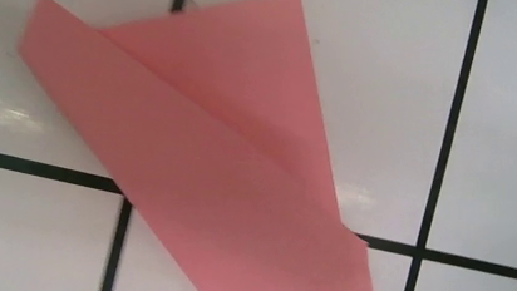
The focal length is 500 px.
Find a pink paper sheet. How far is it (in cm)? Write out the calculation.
Pixel: (195, 104)
Endpoints: (143, 216), (316, 85)
Size in pixels = √((316 - 143)² + (216 - 85)²) = 217 px
Real size ≈ 6.6 cm
Depth = focal length · real size / size in pixels = 500 · 6.6 / 217 = 15.2 cm
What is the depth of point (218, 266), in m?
0.149
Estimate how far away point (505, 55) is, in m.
0.169
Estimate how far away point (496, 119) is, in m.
0.170
